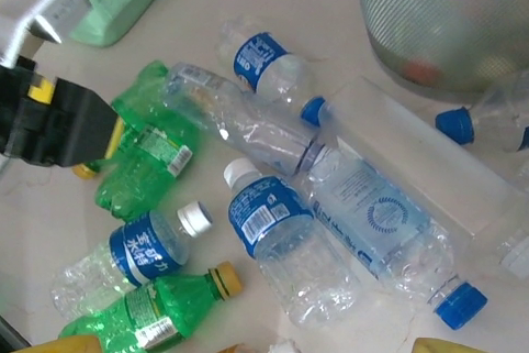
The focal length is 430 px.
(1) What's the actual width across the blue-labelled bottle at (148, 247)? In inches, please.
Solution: Something like 2.2 in.
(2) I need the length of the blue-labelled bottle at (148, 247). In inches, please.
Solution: It comes to about 6.8 in.
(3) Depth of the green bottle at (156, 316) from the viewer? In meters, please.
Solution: That's 0.351 m.
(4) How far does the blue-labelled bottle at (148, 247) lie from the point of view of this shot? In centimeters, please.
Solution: About 37.6 cm.
